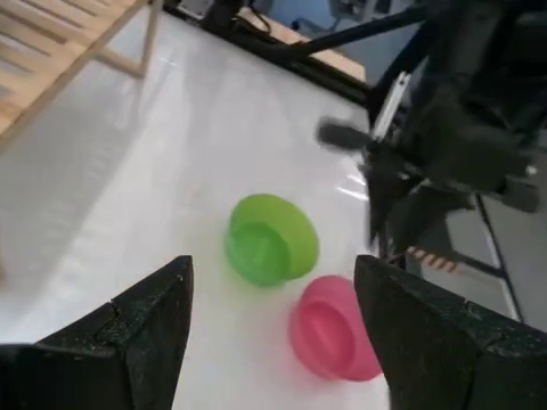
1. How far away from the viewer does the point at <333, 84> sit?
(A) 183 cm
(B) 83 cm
B
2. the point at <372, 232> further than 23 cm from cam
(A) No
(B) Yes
B
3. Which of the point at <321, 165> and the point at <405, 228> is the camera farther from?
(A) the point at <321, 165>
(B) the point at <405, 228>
A
